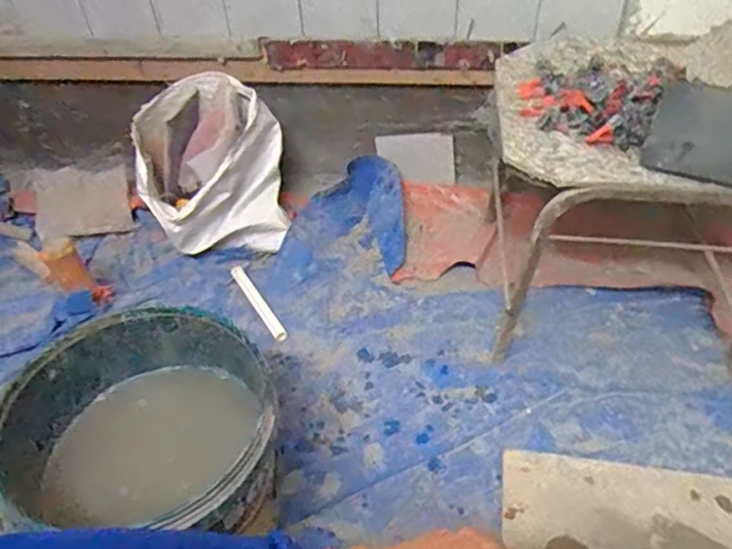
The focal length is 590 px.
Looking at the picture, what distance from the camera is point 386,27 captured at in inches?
46.09

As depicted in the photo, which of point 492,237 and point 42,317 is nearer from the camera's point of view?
point 42,317

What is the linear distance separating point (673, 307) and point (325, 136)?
831 mm

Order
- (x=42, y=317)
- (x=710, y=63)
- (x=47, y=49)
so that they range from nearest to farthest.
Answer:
(x=710, y=63) → (x=42, y=317) → (x=47, y=49)

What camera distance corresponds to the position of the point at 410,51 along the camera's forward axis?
47.95 inches

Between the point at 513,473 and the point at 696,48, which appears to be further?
the point at 696,48

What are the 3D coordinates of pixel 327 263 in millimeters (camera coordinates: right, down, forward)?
(-82, -24, 1252)

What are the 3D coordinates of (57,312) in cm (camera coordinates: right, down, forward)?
(-57.9, 7.1, 110.3)

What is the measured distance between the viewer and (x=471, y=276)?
1.24 m

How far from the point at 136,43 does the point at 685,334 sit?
122.9 cm

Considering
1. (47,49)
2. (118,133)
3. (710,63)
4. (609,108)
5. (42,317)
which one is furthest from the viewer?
(118,133)

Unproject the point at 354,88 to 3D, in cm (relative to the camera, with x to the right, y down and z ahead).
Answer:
(-2.6, -41.0, 130.1)

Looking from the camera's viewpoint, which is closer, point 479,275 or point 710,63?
point 710,63

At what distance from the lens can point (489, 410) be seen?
1.01 m

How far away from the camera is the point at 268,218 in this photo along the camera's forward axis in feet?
4.36

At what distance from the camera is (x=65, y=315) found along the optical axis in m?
1.11

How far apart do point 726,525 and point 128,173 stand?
1415 mm

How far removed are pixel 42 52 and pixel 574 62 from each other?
108.7 centimetres

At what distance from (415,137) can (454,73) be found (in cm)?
18.8

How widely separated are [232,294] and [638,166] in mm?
805

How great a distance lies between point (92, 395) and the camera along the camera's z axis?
804 millimetres

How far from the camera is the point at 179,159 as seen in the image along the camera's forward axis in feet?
3.98

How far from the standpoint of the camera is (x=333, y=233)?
4.375 ft
